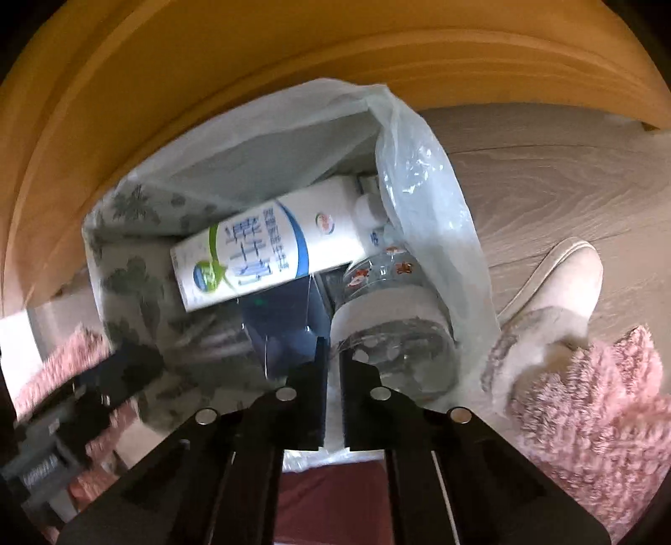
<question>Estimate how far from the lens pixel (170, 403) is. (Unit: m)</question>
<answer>About 0.19m.</answer>
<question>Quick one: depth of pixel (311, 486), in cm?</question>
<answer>About 24cm.</answer>
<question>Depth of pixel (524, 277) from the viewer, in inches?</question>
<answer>About 10in.</answer>
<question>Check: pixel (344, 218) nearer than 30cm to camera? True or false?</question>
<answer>True.</answer>
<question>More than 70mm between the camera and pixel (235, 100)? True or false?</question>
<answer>True.</answer>
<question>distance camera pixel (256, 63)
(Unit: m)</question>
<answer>About 0.08m.</answer>
